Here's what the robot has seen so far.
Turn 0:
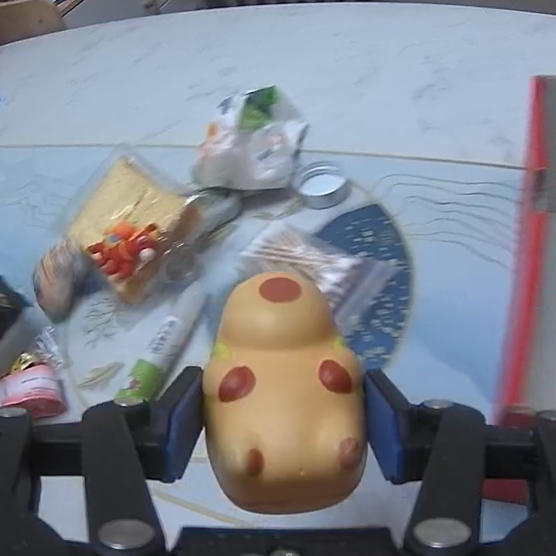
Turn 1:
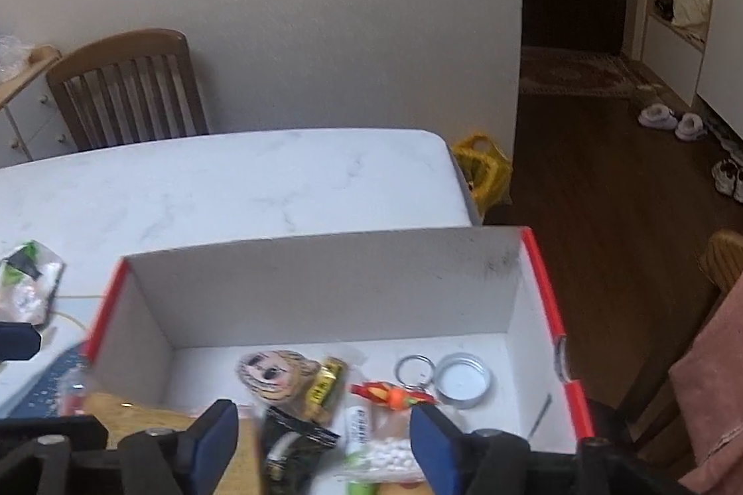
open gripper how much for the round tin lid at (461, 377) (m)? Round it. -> 0.04 m
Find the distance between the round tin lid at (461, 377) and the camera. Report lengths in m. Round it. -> 0.34 m
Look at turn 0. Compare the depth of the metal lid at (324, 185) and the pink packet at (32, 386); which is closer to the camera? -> the pink packet
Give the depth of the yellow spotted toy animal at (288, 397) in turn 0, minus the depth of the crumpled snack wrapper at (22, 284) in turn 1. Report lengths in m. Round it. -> -0.31 m
